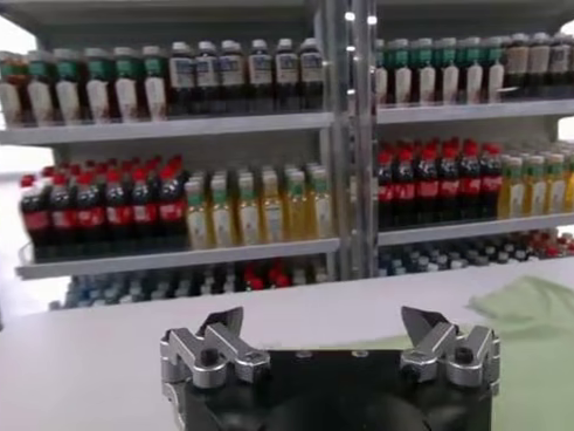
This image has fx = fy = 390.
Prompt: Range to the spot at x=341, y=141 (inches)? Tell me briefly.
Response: Along the camera's viewing axis, the spot at x=341, y=141 is 42.2in out.

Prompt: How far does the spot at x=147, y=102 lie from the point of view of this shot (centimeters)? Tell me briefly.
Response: Looking through the camera, the spot at x=147, y=102 is about 107.1cm away.

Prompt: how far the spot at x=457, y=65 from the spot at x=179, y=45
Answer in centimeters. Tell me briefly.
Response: The distance from the spot at x=457, y=65 to the spot at x=179, y=45 is 81.8cm.

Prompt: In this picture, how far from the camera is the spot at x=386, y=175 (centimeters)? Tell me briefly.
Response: Seen from the camera, the spot at x=386, y=175 lies at a depth of 114.4cm.

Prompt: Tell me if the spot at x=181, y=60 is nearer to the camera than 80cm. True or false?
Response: False.

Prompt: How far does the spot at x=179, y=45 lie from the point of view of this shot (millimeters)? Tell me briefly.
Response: Measured from the camera, the spot at x=179, y=45 is 1051mm away.

